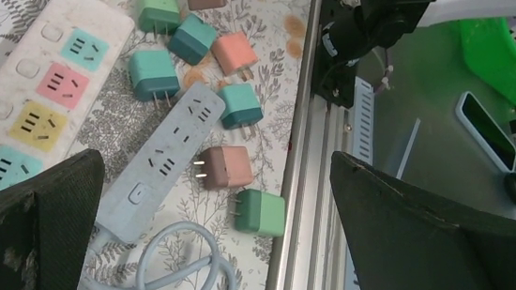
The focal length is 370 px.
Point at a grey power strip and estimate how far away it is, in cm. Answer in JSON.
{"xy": [129, 205], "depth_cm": 30.8}
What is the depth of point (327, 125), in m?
0.495
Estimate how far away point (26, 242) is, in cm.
9.1
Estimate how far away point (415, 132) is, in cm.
57.8
